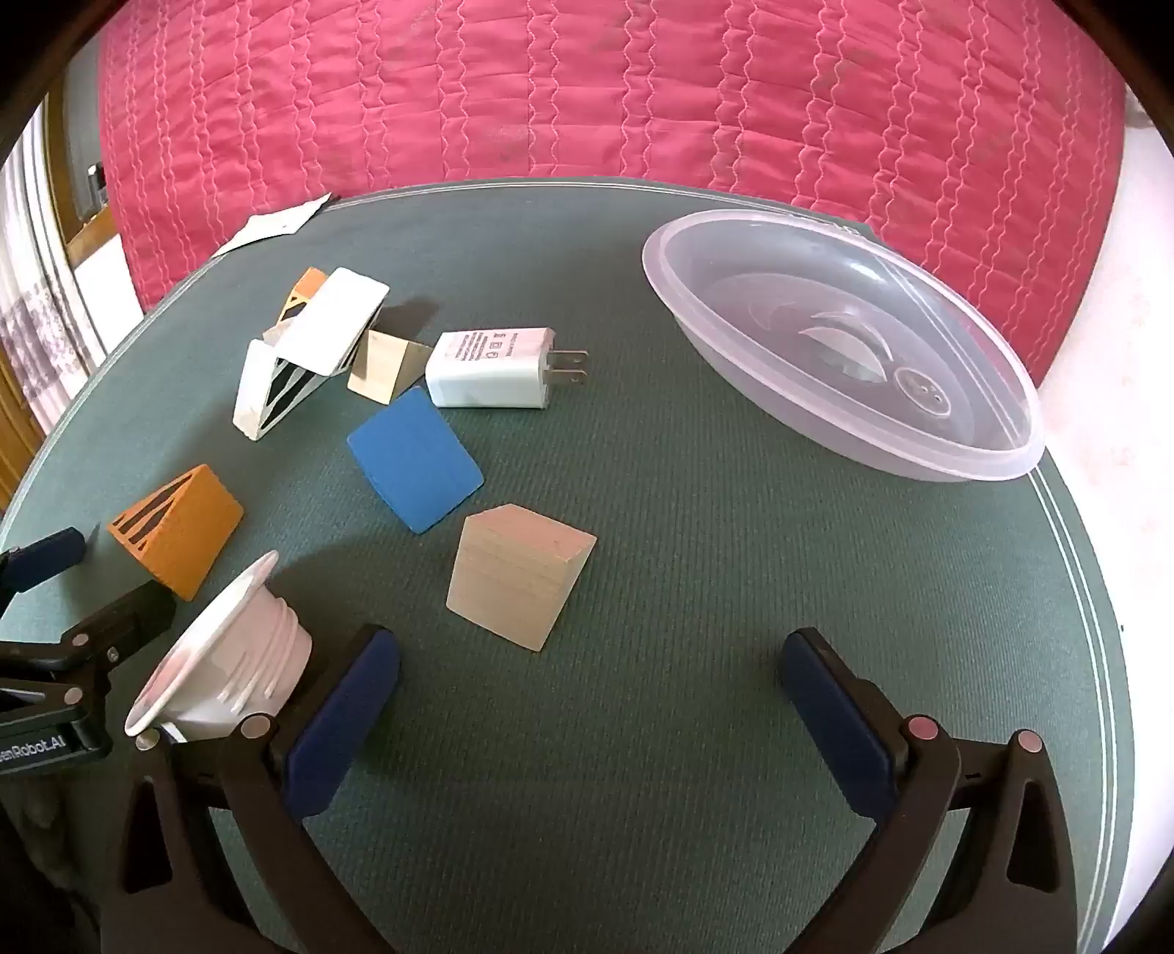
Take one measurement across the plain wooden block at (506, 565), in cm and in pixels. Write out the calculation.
Physical size ≈ 3.1 cm
Endpoints: (459, 542), (568, 596)
Size in pixels = √((568 - 459)² + (596 - 542)²) = 122 px
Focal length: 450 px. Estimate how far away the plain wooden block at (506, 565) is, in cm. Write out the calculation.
Depth = focal length × physical size / size in pixels = 450 × 3.1 / 122 = 11.4 cm
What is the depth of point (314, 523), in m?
0.135
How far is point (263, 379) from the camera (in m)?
0.153
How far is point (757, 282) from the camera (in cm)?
23.7
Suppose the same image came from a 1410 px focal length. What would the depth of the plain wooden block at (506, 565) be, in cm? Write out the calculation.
Depth = focal length × physical size / size in pixels = 1410 × 3.1 / 122 = 35.8 cm
